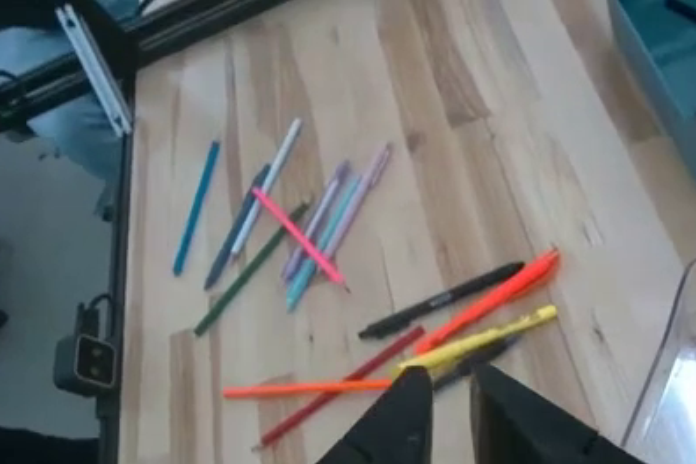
Suppose you trimmed away the left half of the picture. Would most of the yellow pencil at x=456, y=348 remain?

yes

To remove the yellow pencil at x=456, y=348 from the shot by discarding one half, left or right, which half goes?

right

